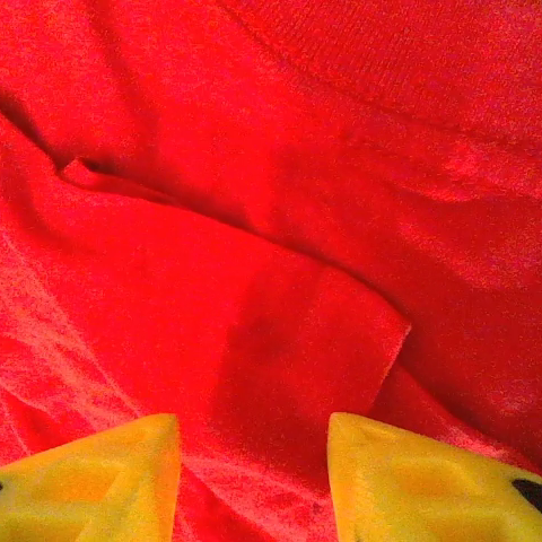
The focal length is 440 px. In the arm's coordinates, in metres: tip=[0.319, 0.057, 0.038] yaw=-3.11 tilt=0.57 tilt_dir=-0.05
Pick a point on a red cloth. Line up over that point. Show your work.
Red cloth: pixel (193, 209)
Spot straight below the gripper: (282, 399)
Offset right in the picture ≈ -0.029 m
Offset up in the picture ≈ 0.040 m
Picture right, in the arm's axes = (cos(yaw), sin(yaw)) = (cos(-3.11), sin(-3.11)) = (-1.000, -0.032)
Picture up, in the arm's axes = (-sin(yaw), cos(yaw)) = (0.032, -1.000)
Move = offset right × picture right + offset up × picture up = -0.029 × (-1.000, -0.032) + 0.040 × (0.032, -1.000) = (0.030, -0.039) m
New position = tip + move = (0.319, 0.057) + (0.030, -0.039) = (0.349, 0.018) m
Length of the move = √(0.030² + (-0.039)²) = 0.049 m
Lined up before moving (within 0.02 m)? 0.049 ≥ 0.02, so no
